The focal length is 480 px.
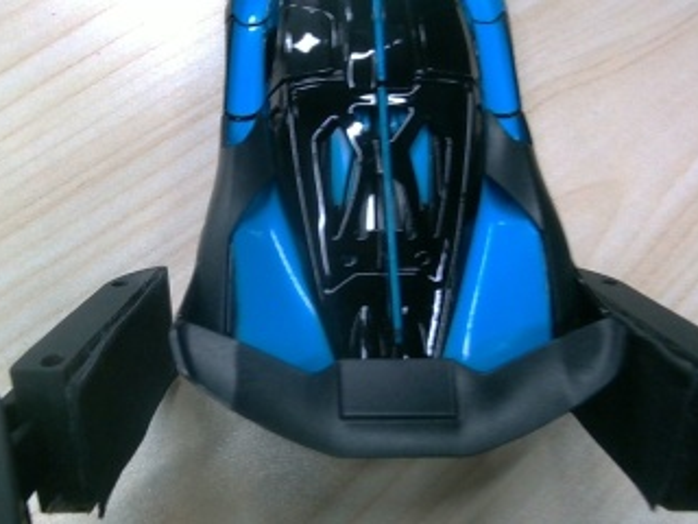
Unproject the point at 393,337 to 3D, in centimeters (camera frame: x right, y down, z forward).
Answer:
(0.7, 1.1, 7.2)

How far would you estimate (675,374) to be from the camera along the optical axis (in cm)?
6.5

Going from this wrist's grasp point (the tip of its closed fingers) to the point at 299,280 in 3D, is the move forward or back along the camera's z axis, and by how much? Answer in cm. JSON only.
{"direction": "back", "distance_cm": 4.1}

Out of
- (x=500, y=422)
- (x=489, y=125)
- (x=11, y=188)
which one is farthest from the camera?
(x=11, y=188)

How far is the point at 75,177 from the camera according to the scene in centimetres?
11.5

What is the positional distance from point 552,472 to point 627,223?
0.06m

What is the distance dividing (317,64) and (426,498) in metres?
0.08

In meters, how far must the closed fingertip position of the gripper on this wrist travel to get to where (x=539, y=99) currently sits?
0.07

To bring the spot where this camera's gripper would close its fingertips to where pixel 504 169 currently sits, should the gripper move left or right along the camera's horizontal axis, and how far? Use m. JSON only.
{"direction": "right", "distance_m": 0.025}

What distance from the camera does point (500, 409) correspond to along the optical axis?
6.3cm

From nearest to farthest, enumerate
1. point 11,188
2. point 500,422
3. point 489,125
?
point 500,422, point 489,125, point 11,188

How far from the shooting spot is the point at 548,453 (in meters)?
0.10

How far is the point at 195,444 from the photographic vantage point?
0.10 meters

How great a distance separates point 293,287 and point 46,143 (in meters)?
0.09

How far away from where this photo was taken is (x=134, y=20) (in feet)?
0.44

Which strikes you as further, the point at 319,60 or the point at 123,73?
the point at 123,73

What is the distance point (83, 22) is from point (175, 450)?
12.4 centimetres

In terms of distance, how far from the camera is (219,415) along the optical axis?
0.10 metres

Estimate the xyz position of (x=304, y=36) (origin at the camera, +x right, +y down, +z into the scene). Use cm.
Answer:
(-0.8, -3.9, 8.2)

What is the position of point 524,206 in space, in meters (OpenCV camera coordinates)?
(0.028, -0.009, 0.078)

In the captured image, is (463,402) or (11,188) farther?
(11,188)

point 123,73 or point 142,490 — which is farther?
point 123,73

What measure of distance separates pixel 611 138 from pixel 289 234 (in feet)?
0.33

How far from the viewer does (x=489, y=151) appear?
8.1cm

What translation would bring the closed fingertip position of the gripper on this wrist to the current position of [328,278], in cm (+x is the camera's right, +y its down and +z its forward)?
(-0.3, -0.5, -4.0)

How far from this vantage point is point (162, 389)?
0.295 feet

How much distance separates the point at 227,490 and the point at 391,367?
5.1 cm
